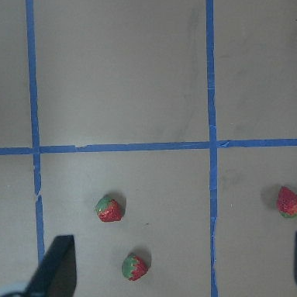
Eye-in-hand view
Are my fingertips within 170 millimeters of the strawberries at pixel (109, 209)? No
